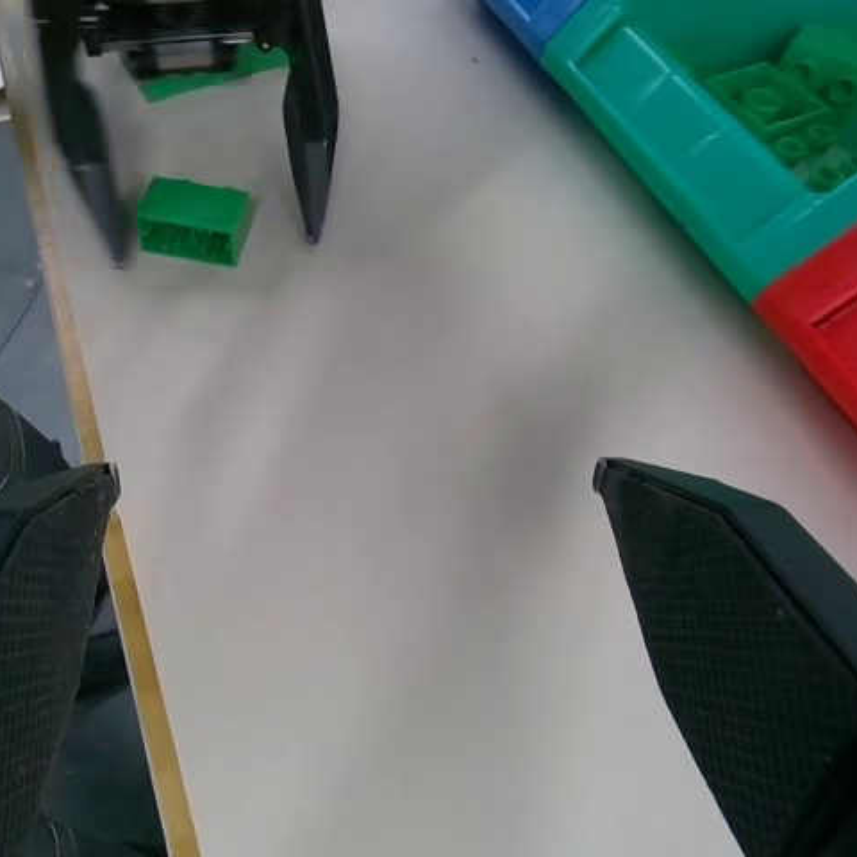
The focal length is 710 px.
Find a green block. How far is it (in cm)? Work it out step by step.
Pixel: (191, 222)
Endpoints: (139, 212), (248, 230)
Size in pixels = √((248 − 139)² + (230 − 212)²) = 110 px
Actual size ≈ 3.4 cm
Depth = focal length × actual size ÷ size in pixels = 710 × 3.4 ÷ 110 = 21.9 cm
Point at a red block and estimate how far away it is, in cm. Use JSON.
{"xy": [840, 307], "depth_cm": 18.7}
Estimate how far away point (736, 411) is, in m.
0.203
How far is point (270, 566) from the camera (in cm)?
17.7
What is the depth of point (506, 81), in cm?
28.8
